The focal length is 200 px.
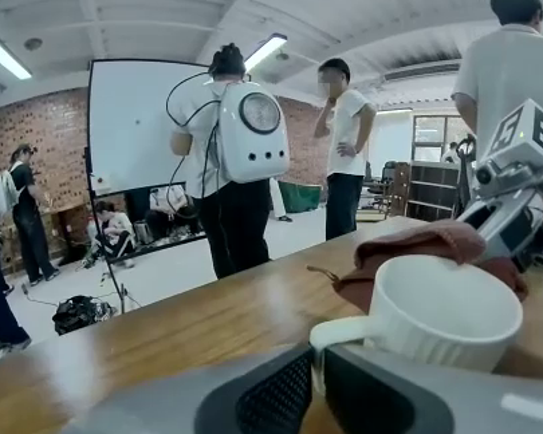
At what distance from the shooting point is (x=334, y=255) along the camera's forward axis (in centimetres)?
36.4

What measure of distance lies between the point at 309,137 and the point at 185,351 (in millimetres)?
4367

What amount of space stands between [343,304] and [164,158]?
58.12 inches

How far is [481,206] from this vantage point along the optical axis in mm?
138

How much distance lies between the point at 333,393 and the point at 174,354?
16.1 cm

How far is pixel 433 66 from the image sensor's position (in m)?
1.926

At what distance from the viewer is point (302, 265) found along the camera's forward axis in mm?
333

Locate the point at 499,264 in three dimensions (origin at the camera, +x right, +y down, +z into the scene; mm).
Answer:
(160, 30, 85)

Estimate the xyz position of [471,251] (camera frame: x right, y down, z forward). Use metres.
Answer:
(0.131, 0.020, 0.093)

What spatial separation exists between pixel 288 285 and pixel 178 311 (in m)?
0.149

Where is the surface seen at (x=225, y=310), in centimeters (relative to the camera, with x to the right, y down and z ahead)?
(-5.9, 11.2, 23.3)

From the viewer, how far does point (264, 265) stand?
341 mm

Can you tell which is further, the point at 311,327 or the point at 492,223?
the point at 311,327

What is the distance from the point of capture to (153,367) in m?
0.151

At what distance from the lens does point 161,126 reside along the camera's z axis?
4.235 feet

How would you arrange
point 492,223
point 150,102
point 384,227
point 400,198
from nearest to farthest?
1. point 492,223
2. point 384,227
3. point 150,102
4. point 400,198

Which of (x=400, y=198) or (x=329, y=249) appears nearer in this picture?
(x=329, y=249)

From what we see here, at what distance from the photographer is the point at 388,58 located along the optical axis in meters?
2.297

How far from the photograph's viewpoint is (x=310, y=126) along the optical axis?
157.91 inches

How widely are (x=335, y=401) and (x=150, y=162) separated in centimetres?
155.5

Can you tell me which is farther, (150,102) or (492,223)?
(150,102)

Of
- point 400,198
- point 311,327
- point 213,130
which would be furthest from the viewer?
point 400,198

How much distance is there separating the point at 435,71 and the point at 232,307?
3.541 meters
